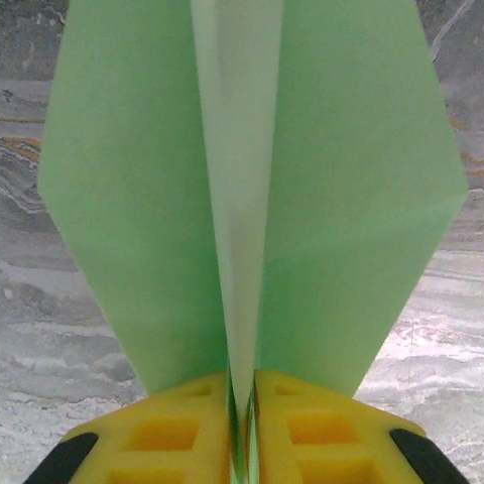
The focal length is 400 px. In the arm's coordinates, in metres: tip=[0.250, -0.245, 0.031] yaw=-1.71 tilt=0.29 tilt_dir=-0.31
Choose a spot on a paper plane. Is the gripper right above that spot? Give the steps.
Paper plane: at (342, 182)
Going straight down, the gripper lands at: (238, 358)
Error right in the picture ≈ 0.019 m
Error up in the picture ≈ 0.048 m
Picture right, in the arm's axes = (cos(yaw), sin(yaw)) = (cos(-1.71), sin(-1.71)) = (-0.139, -0.990)
Picture up, in the arm's axes = (-sin(yaw), cos(yaw)) = (0.990, -0.139)
Move = error right × picture right + error up × picture up = 0.019 × (-0.139, -0.990) + 0.048 × (0.990, -0.139) = (0.045, -0.025) m
New position = tip + move = (0.250, -0.245) + (0.045, -0.025) = (0.295, -0.270) m
Distance to move = √(0.045² + (-0.025)²) = 0.051 m
Lined up (within 0.02 m)? 0.051 ≥ 0.02, so no
